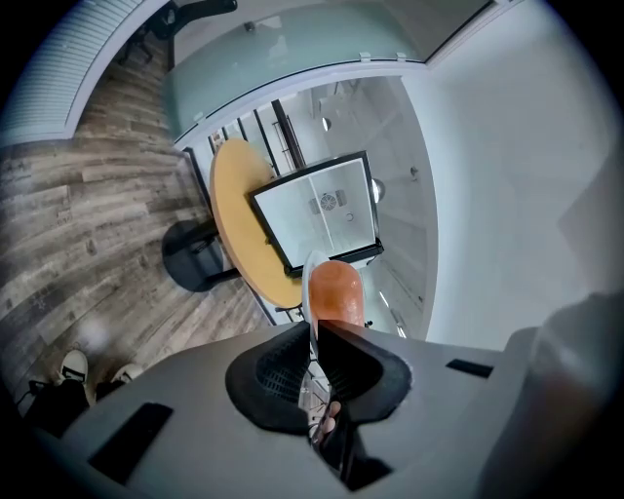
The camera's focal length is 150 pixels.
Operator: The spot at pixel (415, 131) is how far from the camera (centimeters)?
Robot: 103.2 centimeters
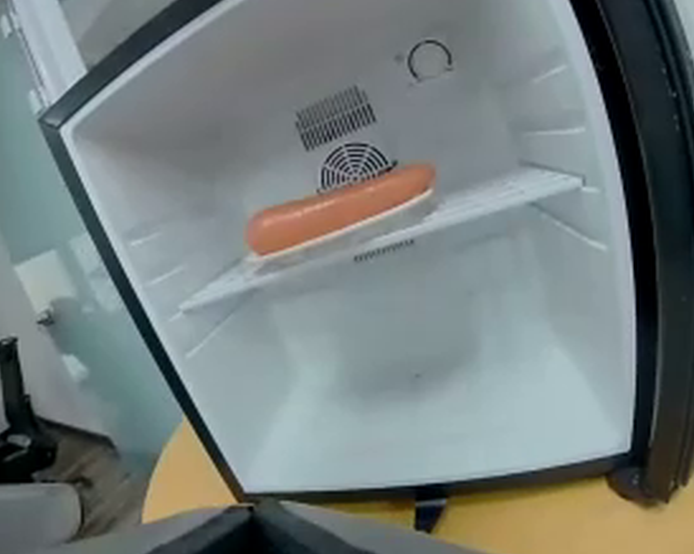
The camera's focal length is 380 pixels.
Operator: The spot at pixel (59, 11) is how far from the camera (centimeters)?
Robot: 101.4 centimeters
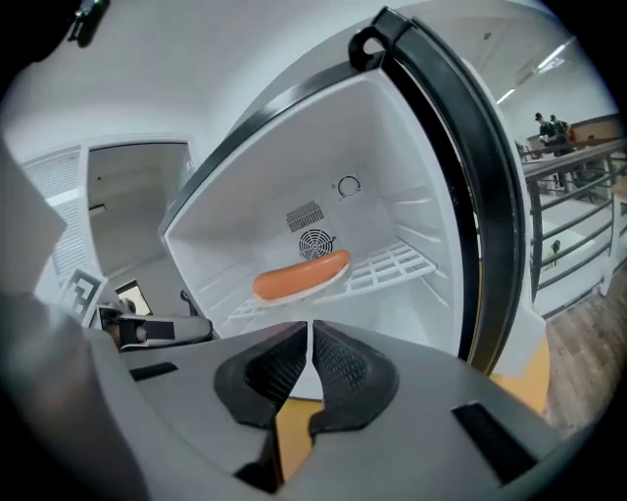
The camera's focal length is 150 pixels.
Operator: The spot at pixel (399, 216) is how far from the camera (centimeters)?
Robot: 21.9 centimeters
